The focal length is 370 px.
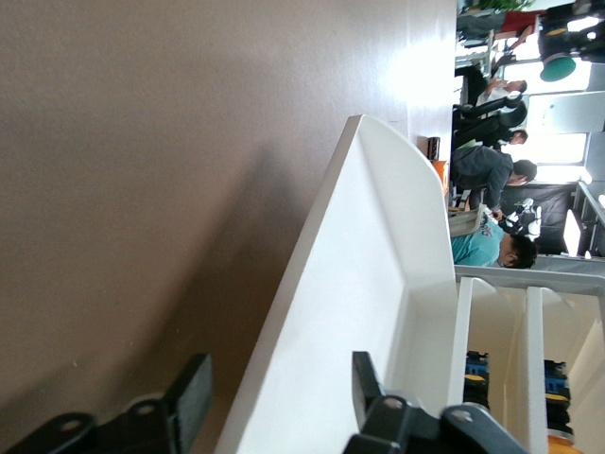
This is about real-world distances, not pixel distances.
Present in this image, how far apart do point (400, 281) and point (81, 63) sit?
31.9cm

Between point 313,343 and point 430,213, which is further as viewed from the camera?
point 430,213

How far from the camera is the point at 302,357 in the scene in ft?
0.710

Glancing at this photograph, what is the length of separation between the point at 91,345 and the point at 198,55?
0.581 feet

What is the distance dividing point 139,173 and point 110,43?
6.4cm

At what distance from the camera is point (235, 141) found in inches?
10.49

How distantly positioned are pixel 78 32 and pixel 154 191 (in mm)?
81

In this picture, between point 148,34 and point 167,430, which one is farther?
point 148,34

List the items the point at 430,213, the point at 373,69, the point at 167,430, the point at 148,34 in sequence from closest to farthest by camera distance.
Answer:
the point at 167,430
the point at 148,34
the point at 430,213
the point at 373,69

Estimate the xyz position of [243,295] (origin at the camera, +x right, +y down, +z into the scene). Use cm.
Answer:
(-4.9, 5.1, 28.9)

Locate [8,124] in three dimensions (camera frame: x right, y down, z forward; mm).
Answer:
(-116, -42, 142)

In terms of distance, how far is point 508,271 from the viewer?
40.6cm

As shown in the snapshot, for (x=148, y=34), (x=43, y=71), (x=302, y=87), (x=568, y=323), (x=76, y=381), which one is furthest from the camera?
(x=568, y=323)

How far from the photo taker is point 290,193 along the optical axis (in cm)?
34.4

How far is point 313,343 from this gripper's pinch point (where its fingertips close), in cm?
6.6

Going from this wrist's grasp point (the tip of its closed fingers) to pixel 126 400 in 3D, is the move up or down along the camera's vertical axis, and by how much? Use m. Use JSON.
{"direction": "down", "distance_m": 0.031}

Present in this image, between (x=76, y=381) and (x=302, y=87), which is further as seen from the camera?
(x=302, y=87)

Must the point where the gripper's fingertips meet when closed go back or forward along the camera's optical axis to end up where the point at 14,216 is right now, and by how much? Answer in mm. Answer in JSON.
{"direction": "back", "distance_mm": 18}

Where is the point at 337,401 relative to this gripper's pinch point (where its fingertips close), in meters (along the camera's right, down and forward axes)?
(0.032, 0.050, 0.075)

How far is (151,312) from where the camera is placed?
8.29 inches

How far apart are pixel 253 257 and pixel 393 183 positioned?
5.20 inches

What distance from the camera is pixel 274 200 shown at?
1.046 feet

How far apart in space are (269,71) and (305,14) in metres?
0.092

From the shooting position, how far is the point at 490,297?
1.370ft

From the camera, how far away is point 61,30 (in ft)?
0.513

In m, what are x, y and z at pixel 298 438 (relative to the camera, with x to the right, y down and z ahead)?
(-0.004, 0.115, 0.202)

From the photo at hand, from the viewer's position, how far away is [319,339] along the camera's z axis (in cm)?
23.6
